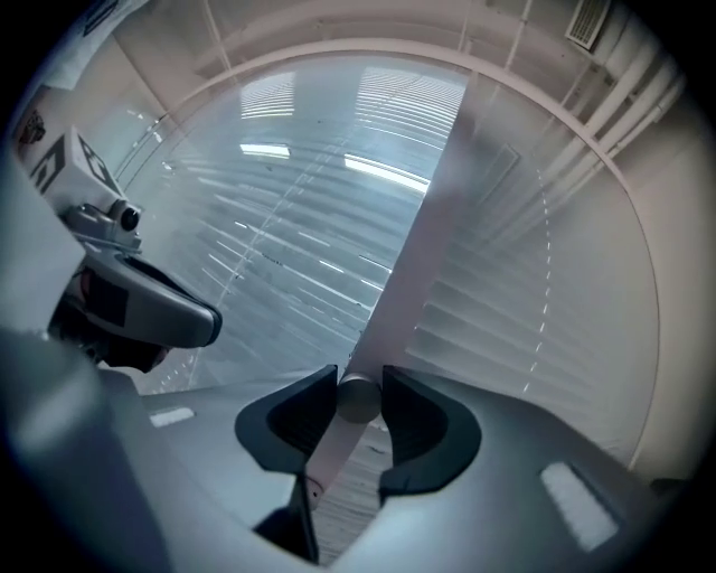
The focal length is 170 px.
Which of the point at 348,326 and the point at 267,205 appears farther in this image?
the point at 267,205

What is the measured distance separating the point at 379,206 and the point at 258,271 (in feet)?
0.515

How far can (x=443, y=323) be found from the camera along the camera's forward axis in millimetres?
144

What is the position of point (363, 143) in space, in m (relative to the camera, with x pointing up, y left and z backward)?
(0.216, -0.006, -0.219)

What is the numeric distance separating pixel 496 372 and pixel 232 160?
511 millimetres

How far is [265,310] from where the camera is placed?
16.2 cm

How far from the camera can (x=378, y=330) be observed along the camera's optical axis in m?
0.111

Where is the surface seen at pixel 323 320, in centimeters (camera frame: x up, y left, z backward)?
(-3.7, 3.4, -15.7)

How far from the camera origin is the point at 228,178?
22.1 centimetres

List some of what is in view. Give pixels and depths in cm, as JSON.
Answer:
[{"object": "round pale tilt wand", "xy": [359, 400], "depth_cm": 9.5}]

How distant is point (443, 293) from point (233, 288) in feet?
0.748

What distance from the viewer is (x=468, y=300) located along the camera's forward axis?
0.149 meters

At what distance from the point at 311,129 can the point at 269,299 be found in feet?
1.011

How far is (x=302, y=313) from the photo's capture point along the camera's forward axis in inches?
6.27

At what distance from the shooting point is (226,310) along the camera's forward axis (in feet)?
0.538

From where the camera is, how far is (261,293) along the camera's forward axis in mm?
166

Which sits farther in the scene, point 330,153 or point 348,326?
point 330,153

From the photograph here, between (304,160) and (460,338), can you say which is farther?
(304,160)
